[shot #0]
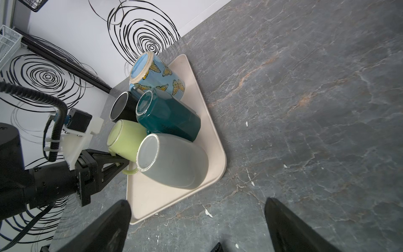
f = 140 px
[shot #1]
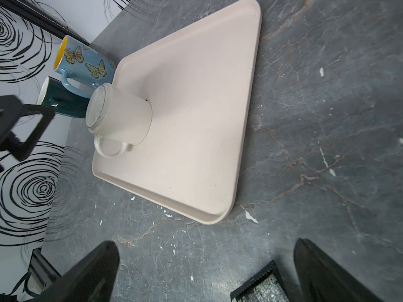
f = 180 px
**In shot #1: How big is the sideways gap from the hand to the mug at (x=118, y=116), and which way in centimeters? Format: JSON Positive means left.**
{"left_cm": 13.4}

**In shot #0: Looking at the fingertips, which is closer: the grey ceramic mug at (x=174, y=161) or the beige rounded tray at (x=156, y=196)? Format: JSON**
{"estimate": "grey ceramic mug"}

